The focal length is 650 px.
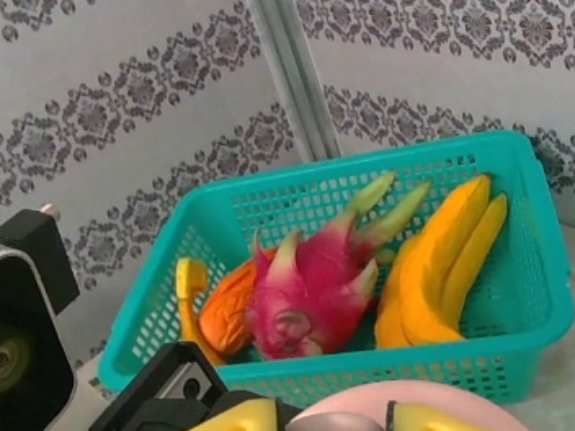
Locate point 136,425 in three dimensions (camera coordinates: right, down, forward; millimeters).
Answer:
(-35, 49, 154)

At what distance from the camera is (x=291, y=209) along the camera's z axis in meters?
0.660

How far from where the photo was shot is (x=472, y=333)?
0.538 meters

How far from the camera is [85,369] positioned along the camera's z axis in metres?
0.686

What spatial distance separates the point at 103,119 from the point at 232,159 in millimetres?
170

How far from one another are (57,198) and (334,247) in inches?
12.02

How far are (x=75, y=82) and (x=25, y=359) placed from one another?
1.895ft

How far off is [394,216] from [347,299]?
100mm

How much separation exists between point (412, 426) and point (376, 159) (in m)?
0.546

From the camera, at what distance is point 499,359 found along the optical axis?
42.7cm

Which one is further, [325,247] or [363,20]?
[363,20]

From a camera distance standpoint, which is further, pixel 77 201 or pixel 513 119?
pixel 77 201

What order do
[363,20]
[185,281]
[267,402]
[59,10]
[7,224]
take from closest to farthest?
1. [267,402]
2. [7,224]
3. [185,281]
4. [59,10]
5. [363,20]

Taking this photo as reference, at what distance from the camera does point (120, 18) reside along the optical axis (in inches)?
26.01

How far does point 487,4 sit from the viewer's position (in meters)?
0.537

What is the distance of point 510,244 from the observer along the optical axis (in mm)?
578

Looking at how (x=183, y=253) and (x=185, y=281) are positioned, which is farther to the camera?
(x=183, y=253)

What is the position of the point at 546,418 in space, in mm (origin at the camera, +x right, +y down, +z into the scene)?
(189, 149, 459)

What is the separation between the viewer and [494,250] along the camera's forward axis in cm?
58.7

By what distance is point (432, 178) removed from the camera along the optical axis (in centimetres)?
60.7

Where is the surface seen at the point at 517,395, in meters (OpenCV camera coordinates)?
(0.170, 0.134, 0.467)

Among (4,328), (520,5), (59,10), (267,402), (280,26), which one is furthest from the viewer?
(280,26)

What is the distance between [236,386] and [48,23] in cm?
39.2
